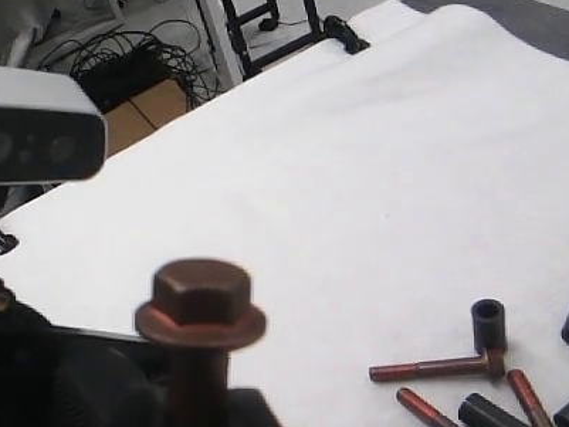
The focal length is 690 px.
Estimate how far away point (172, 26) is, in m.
2.71
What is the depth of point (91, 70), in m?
2.18
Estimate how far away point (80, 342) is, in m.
0.19
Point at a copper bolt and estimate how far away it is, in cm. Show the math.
Pixel: (488, 365)
Endpoints: (369, 369), (502, 364)
Apparent size = √((502 - 369)² + (369 - 364)²) = 133 px
Physical size ≈ 7.3 cm
Depth = focal length × physical size / apparent size = 690 × 7.3 / 133 = 37.9 cm
